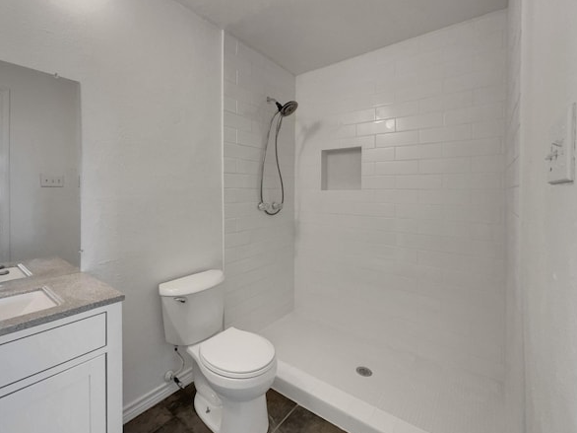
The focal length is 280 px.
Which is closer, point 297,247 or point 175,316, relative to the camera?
point 175,316

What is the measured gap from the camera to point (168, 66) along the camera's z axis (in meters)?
1.65

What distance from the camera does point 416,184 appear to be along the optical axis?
2094 mm

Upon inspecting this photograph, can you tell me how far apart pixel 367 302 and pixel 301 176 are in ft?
4.17

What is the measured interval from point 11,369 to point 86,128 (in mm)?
1034

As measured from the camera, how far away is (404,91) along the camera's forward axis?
2120 mm

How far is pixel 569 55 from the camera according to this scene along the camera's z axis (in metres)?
0.49

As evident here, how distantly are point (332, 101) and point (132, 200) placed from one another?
181 centimetres

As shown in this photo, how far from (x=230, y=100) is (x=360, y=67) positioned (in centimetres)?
111

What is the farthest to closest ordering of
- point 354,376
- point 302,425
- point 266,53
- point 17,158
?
point 266,53, point 354,376, point 302,425, point 17,158

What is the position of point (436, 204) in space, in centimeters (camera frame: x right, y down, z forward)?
(106, -8, 202)

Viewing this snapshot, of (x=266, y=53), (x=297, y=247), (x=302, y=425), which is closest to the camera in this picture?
(x=302, y=425)

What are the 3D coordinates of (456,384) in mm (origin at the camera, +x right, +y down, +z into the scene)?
(1095, 1094, 1830)

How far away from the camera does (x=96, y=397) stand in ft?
3.27

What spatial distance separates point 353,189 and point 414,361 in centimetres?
140

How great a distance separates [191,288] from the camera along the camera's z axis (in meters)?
1.61

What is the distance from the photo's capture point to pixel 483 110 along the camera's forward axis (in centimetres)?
185

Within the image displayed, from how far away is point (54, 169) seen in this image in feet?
4.15

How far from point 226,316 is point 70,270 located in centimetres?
108

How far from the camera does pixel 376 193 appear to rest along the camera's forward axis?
7.43 ft

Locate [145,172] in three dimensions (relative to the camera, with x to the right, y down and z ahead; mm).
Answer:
(-813, -251, 1559)

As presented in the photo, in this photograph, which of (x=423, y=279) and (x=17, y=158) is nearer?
(x=17, y=158)

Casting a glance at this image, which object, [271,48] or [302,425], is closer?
[302,425]
